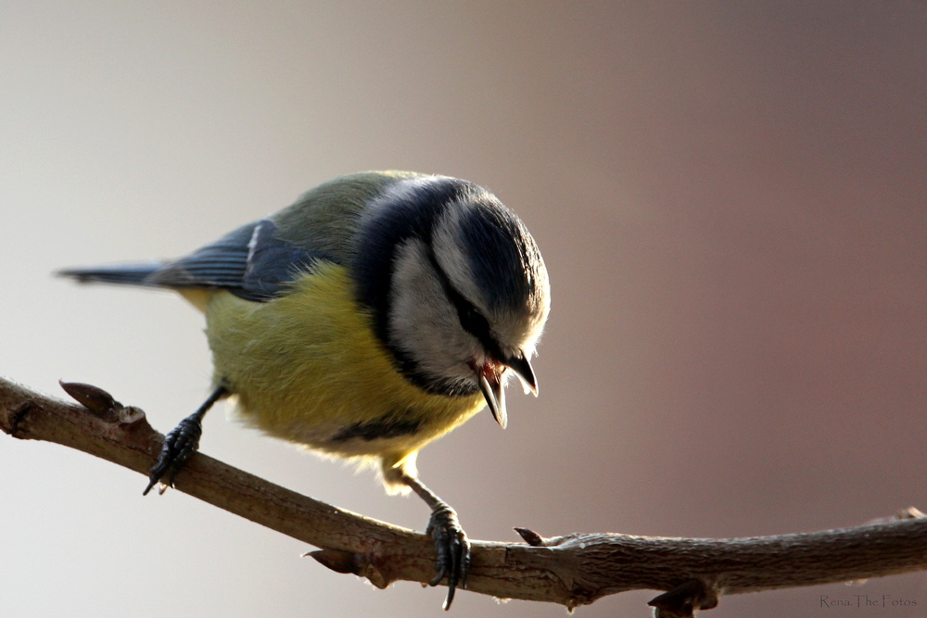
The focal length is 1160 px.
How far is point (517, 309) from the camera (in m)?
0.18
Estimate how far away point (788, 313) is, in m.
0.29
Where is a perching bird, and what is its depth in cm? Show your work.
Location: (364, 323)
Endpoints: (68, 275), (546, 316)
Size in the image = √((546 - 68)² + (316 - 275)²) = 480 px
Physical size ≈ 8.3 cm
Depth = focal length · physical size / size in the image = 1160 · 8.3 / 480 = 20.1 cm
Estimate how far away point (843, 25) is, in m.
0.26
